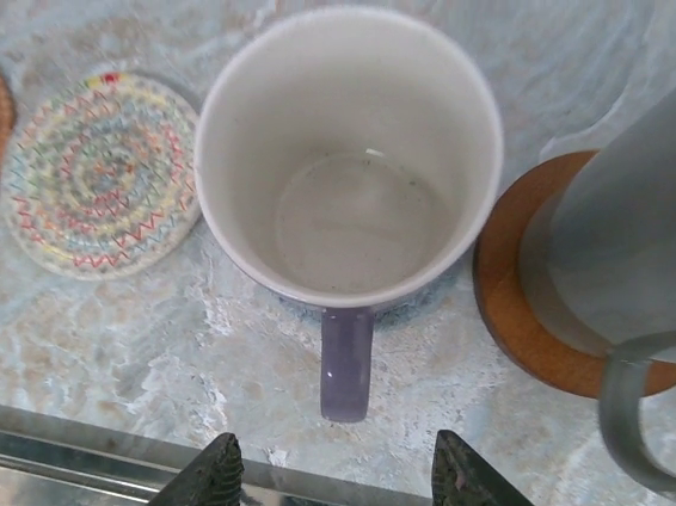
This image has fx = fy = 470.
Does the woven coaster at <102, 174> appear on the right-hand side relative to the gripper?
Options: No | Yes
No
Does the brown coaster at <526, 318> appear on the right-hand side relative to the gripper?
Options: No | Yes
Yes
Does the grey cup at <645, 239> appear on the right-hand side relative to the gripper?
Options: No | Yes
Yes
Is the purple cup at <349, 155> left or right of the gripper, and by how much? (in centimetres)
right: 0.6 cm
Ignoring left-right and up-down, how far ahead of the fingers along the tool axis is the purple cup at <349, 155>?
Options: 46.5 cm | 22.2 cm | 32.2 cm | 15.4 cm
15.4 cm
What's the depth of the woven coaster at <102, 174> in this frame?
Options: 12.1 cm | 22.7 cm | 78.9 cm | 42.3 cm
22.7 cm
